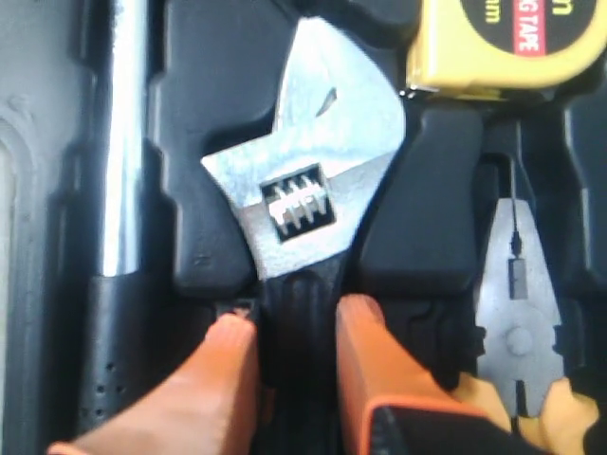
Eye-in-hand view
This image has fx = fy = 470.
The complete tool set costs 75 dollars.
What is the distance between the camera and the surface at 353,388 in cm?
I'd say 9.3 cm.
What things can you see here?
Adjustable wrench, pliers, tape measure, metal-shafted tool, black tool case, orange gripper fingers
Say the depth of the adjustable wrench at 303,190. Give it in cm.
Roughly 11.1 cm.
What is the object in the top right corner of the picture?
It's a yellow and black tape measure.
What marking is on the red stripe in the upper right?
White lettering that includes the word "TAPE"
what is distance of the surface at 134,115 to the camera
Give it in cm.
11.0 cm, roughly.
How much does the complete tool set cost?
The complete tool set costs 75 dollars.
